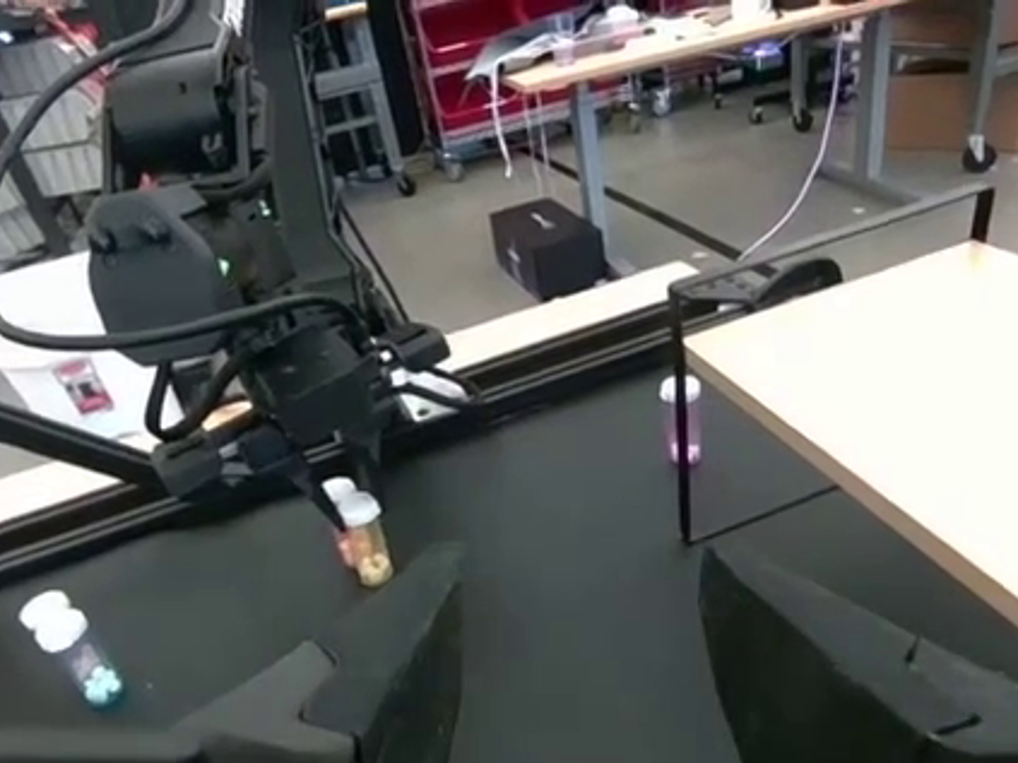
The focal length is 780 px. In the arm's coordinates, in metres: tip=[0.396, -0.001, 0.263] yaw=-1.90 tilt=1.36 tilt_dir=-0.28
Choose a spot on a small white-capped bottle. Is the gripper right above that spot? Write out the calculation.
Small white-capped bottle: at (51, 617)
Spot straight below the gripper: below the picture
Gap right in the picture: about -0.321 m
Gap up in the picture: about 0.236 m
Picture right, in the arm's axes = (cos(yaw), sin(yaw)) = (cos(-1.90), sin(-1.90)) = (-0.323, -0.946)
Picture up, in the arm's axes = (-sin(yaw), cos(yaw)) = (0.946, -0.323)
Move = gap right * picture right + gap up * picture up = -0.321 * (-0.323, -0.946) + 0.236 * (0.946, -0.323) = (0.327, 0.227) m
Target = tip + move = (0.396, -0.001) + (0.327, 0.227) = (0.723, 0.226) m
Length of the move = sqrt(0.327^2 + 0.227^2) = 0.398 m
Lined up (within 0.02 m)? 0.398 >= 0.02, so no
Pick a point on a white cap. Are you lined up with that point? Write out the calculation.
White cap: at (354, 506)
Spot straight below the gripper: below the picture
Gap right in the picture: about -0.153 m
Gap up in the picture: about 0.307 m
Picture right, in the arm's axes = (cos(yaw), sin(yaw)) = (cos(-1.90), sin(-1.90)) = (-0.323, -0.946)
Picture up, in the arm's axes = (-sin(yaw), cos(yaw)) = (0.946, -0.323)
Move = gap right * picture right + gap up * picture up = -0.153 * (-0.323, -0.946) + 0.307 * (0.946, -0.323) = (0.340, 0.046) m
Target = tip + move = (0.396, -0.001) + (0.340, 0.046) = (0.736, 0.045) m
Length of the move = sqrt(0.340^2 + 0.046^2) = 0.343 m
Lined up (within 0.02 m)? 0.343 >= 0.02, so no
